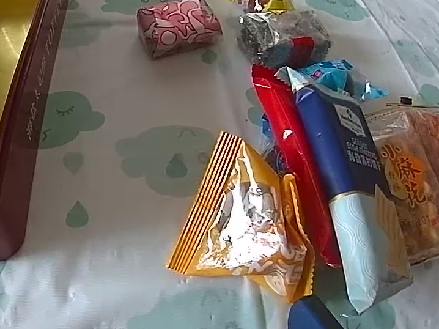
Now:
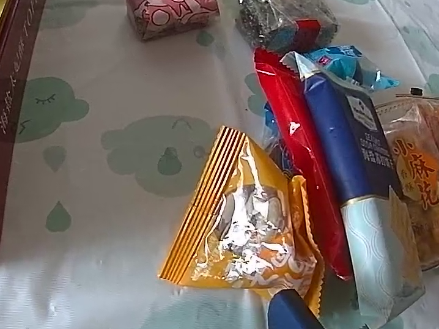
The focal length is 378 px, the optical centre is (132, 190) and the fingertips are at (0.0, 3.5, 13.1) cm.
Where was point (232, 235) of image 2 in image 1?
[231, 227]
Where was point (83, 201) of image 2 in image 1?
[99, 201]
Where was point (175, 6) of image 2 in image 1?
[182, 27]
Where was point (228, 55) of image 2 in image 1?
[230, 71]
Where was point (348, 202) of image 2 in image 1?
[335, 197]
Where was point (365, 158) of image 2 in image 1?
[350, 159]
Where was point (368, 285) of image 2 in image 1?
[354, 271]
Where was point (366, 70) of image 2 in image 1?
[357, 82]
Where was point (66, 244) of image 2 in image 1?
[83, 238]
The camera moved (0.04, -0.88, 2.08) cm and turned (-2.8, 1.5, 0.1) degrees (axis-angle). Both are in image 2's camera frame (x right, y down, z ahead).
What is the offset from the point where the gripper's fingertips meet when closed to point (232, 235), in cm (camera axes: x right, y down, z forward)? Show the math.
In image 1: (231, 227)
Lens distortion: small
With the camera's turn undone = (231, 227) rotated by (2.8, -1.5, -0.1) degrees = (220, 208)
Shift in y = 208 − 235 = -27 px
Pixels from centre = 208 − 190 = 18 px
Depth = (focal length × move down − pixels from centre × move ahead) / shift = (378 × (-0.88) − 18 × 2.08) / (-27) = (-332.64 − 37.44) / (-27) = -370.08 / (-27) = 13.7 cm
Right of the camera = (x − centre x) × depth / focal length = (232 − 132) × 13.7 / 378 = 3.6 cm
Down from the camera = (y − centre y) × depth / focal length = (235 − 190) × 13.7 / 378 = 1.6 cm
Offset = (right, down, depth) − fingertips = (3.6, 1.6, 13.7) − (0.0, 3.5, 13.1) = (3.6, -1.9, 0.6) cm
Is that point where the fingertips would close? maybe
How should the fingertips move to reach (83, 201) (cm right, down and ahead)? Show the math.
In image 1: (99, 201)
Lens distortion: small
With the camera's turn undone = (99, 201) rotated by (2.8, -1.5, -0.1) degrees = (89, 183)
Shift in y = 183 − 201 = -18 px
Pixels from centre = 183 − 190 = -7 px
Depth = (focal length × move down − pixels from centre × move ahead) / shift = (378 × (-0.88) − (-7) × 2.08) / (-18) = (-332.64 − (-14.56)) / (-18) = -318.08 / (-18) = 17.7 cm
Right of the camera = (x − centre x) × depth / focal length = (83 − 132) × 17.7 / 378 = -2.3 cm
Down from the camera = (y − centre y) × depth / focal length = (201 − 190) × 17.7 / 378 = 0.5 cm
Offset = (right, down, depth) − fingertips = (-2.3, 0.5, 17.7) − (0.0, 3.5, 13.1) = (-2.3, -3.0, 4.6) cm
Is that point where the fingertips would close? no
